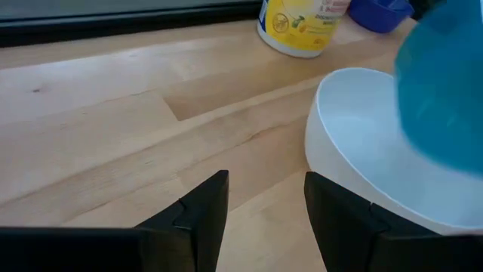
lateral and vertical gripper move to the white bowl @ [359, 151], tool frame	right by 10.3 centimetres / down by 3.8 centimetres
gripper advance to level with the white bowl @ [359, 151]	12.4 centimetres
